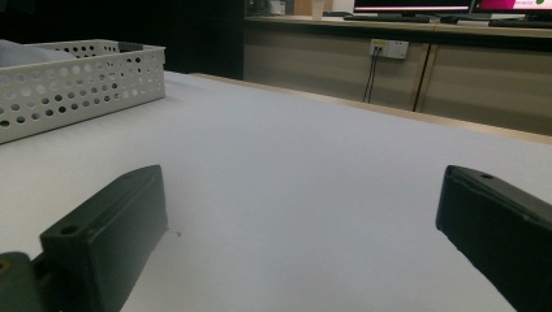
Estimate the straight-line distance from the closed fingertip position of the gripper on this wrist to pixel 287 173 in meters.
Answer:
0.17

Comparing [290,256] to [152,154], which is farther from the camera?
[152,154]

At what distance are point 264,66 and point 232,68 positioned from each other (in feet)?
1.17

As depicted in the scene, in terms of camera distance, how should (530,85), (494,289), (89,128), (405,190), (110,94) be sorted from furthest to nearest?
(530,85)
(110,94)
(89,128)
(405,190)
(494,289)

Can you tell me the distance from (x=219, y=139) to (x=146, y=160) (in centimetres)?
8.6

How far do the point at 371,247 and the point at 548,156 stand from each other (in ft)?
0.90

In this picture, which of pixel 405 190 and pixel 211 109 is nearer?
pixel 405 190

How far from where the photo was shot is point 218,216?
0.727ft

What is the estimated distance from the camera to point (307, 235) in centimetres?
20.5

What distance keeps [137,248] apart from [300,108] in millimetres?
399

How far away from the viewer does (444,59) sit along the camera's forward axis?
125.1 centimetres

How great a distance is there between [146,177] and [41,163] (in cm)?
29.9

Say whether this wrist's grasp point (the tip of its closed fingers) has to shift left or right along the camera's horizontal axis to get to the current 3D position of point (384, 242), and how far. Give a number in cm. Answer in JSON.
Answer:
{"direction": "right", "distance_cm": 6.9}

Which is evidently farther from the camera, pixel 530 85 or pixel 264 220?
pixel 530 85

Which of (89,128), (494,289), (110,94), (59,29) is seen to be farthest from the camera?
(59,29)

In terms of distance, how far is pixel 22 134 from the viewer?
1.106ft

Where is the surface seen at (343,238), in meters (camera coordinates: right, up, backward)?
(0.049, -0.059, -0.202)

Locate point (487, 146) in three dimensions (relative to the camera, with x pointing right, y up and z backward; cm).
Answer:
(25.6, 1.3, -33.7)

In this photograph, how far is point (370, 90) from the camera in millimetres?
1465

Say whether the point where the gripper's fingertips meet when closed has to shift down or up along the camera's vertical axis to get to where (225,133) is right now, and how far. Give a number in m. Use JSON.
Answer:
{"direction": "up", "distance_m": 0.038}

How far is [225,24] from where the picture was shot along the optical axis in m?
1.29

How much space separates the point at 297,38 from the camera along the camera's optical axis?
5.064ft

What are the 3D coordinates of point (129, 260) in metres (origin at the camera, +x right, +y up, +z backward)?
(-0.034, -0.024, -0.066)

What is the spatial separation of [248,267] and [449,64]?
1420 mm

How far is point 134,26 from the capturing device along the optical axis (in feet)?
3.21

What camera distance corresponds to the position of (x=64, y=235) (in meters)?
0.05

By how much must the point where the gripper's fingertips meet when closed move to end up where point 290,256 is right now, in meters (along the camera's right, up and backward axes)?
(0.002, -0.058, -0.075)
